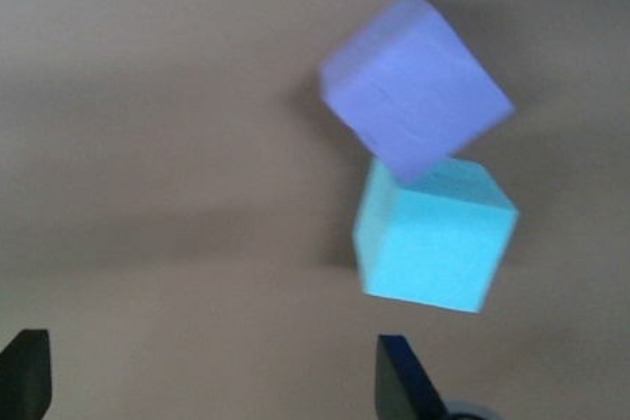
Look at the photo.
Prompt: Ignoring the half of the frame that the light blue block at 433,233 is missing from, which half remains to look at, right or left?
Response: Right

Prompt: In top-left-origin pixel coordinates, is the y of the light blue block at 433,233 minus the y of the purple block at 405,83 positive or negative?
Response: Positive

